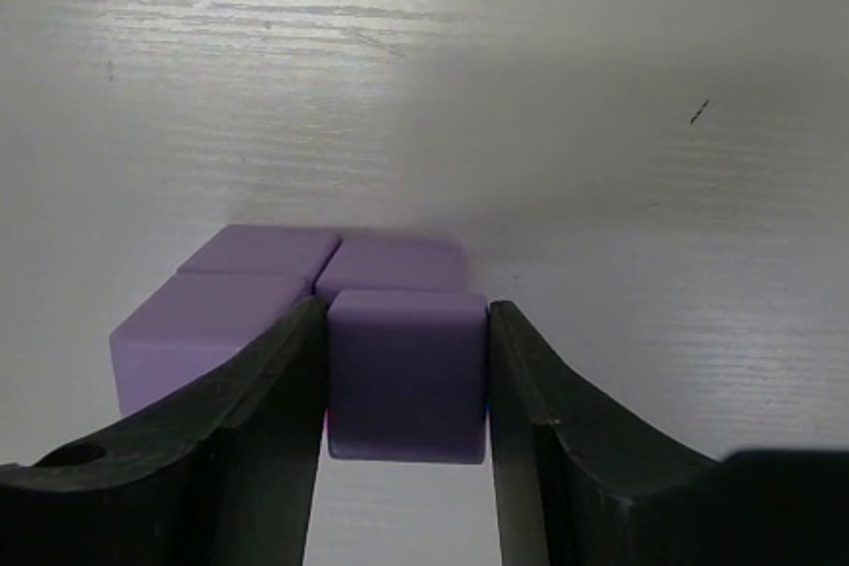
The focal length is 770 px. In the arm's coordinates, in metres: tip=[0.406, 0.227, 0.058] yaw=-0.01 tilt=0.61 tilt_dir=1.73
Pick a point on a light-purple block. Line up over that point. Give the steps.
Light-purple block: pixel (408, 352)
Spot straight below the gripper: (406, 317)
Error right in the image ≈ 0.002 m
Error up in the image ≈ -0.002 m
Image right, in the arm's axes = (cos(yaw), sin(yaw)) = (cos(-0.01), sin(-0.01)) = (1.000, -0.010)
Image up, in the arm's axes = (-sin(yaw), cos(yaw)) = (0.010, 1.000)
Move = error right * image right + error up * image up = 0.002 * (1.000, -0.010) + (-0.002) * (0.010, 1.000) = (0.002, -0.002) m
New position = tip + move = (0.406, 0.227) + (0.002, -0.002) = (0.408, 0.225) m
Distance to move = sqrt(0.002^2 + (-0.002)^2) = 0.003 m
Already lined up (within 0.02 m)? 0.003 < 0.02, so yes
